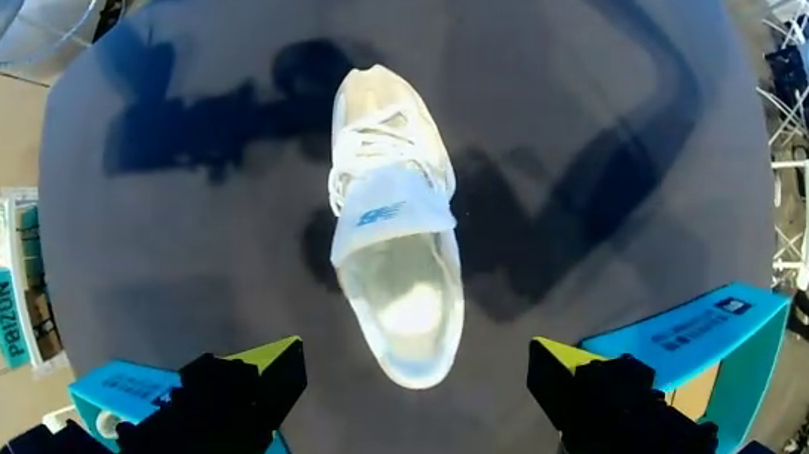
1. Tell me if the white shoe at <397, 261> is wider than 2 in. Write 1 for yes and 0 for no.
1
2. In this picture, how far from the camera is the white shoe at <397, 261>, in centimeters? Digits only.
23.4
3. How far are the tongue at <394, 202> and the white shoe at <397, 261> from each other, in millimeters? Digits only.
72
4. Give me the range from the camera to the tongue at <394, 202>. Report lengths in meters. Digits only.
0.174
